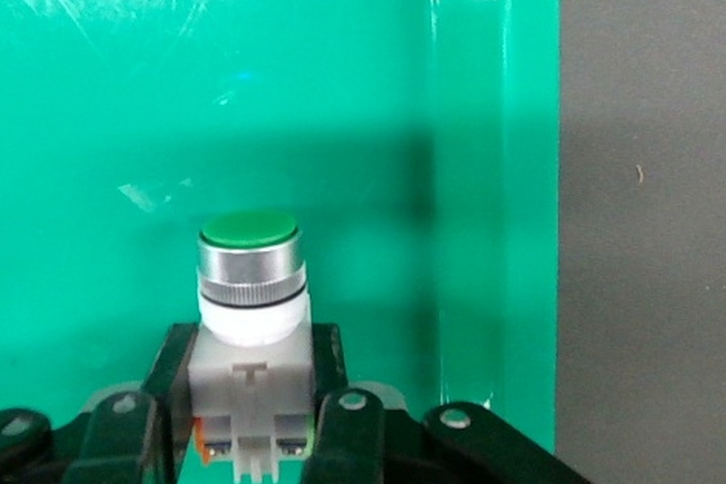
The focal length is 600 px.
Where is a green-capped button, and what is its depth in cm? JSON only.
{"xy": [242, 230], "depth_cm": 14.7}
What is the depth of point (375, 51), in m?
0.170
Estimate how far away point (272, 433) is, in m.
0.139
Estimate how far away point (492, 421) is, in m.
0.110
